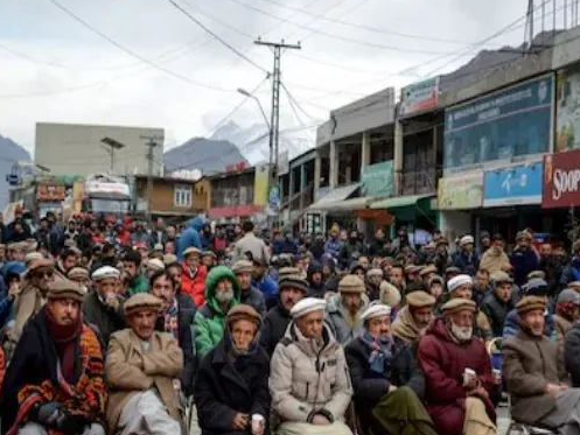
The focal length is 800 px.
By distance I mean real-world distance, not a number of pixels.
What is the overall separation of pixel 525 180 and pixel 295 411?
49.8ft

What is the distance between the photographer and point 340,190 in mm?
33803

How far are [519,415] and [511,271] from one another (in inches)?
235

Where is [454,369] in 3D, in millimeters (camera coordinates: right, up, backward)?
(1189, -1096, -5766)

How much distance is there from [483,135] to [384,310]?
1792cm

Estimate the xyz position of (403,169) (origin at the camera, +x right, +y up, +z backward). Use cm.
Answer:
(411, 174, -2902)

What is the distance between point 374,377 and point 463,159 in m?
19.1

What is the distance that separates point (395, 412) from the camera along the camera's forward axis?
539 centimetres

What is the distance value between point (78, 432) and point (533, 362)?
3.38 metres

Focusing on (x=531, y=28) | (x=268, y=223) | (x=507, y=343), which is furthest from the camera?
(x=268, y=223)

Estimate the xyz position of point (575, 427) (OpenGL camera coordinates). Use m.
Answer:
(2.02, -1.49, -5.64)

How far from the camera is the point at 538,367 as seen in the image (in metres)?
6.10

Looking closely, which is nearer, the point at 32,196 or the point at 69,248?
the point at 69,248

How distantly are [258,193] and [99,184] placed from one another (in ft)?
40.9

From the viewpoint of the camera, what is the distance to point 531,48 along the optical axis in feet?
77.5

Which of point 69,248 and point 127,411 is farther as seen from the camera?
point 69,248

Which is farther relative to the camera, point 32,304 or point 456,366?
point 32,304

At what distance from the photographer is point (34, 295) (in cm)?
710

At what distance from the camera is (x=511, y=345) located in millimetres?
6134

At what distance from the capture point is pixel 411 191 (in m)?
28.0

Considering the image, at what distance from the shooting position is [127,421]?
5135mm

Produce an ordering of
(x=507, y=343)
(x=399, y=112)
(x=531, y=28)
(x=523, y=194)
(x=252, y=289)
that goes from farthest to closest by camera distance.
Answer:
1. (x=399, y=112)
2. (x=531, y=28)
3. (x=523, y=194)
4. (x=252, y=289)
5. (x=507, y=343)

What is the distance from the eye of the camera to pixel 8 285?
816cm
